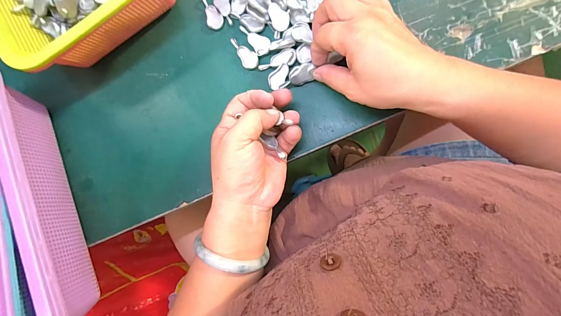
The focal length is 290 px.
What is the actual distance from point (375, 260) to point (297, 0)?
10.15 inches

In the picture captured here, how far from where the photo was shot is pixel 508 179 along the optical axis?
0.576 feet

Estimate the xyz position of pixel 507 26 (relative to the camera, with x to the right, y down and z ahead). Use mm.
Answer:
(214, -124, 273)

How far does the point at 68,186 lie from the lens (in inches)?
13.37

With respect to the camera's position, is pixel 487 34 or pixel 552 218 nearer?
pixel 552 218

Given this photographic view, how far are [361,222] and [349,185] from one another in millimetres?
96

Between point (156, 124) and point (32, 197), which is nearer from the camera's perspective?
point (32, 197)

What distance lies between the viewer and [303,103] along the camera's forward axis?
30.6 centimetres

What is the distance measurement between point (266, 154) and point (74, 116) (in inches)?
9.87

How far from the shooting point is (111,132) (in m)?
0.337

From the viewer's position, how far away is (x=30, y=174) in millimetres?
276

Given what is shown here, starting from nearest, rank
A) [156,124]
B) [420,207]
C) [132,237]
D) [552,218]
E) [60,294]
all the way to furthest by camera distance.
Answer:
[552,218]
[420,207]
[60,294]
[156,124]
[132,237]

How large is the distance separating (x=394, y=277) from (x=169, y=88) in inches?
11.67

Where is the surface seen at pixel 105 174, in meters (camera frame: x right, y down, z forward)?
(-0.204, 0.019, 0.337)

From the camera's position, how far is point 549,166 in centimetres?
23.4

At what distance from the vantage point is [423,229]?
6.49 inches

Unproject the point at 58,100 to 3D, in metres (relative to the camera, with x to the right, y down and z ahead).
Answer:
(-0.272, -0.070, 0.354)

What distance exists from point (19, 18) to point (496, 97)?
0.462 meters

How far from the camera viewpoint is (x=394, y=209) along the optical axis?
189mm

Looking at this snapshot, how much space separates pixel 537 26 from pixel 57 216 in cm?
50.0

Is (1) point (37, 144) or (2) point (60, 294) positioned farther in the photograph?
(1) point (37, 144)

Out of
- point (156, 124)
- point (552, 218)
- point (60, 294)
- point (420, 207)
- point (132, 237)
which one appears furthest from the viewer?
point (132, 237)

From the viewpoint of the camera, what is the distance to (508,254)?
13.4 cm
